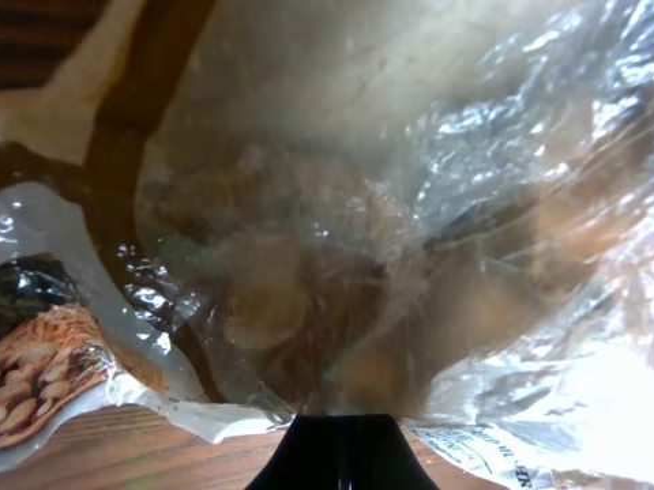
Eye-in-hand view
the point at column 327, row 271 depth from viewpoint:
8.6 cm
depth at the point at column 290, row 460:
6.1 cm
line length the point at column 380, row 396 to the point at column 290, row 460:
3.5 cm
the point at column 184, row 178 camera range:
7.7 cm
